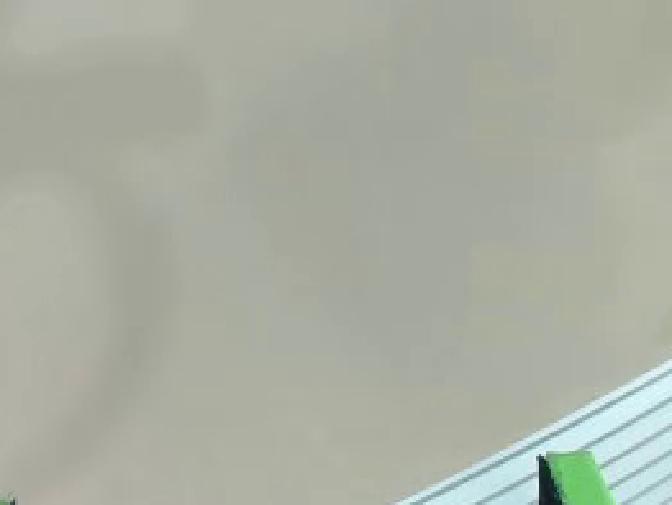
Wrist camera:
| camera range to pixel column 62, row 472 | 36 cm |
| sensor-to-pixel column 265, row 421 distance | 39 cm |
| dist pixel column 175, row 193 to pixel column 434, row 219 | 11 cm |
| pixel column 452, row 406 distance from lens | 44 cm |
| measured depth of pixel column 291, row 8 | 33 cm |
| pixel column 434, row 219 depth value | 39 cm |
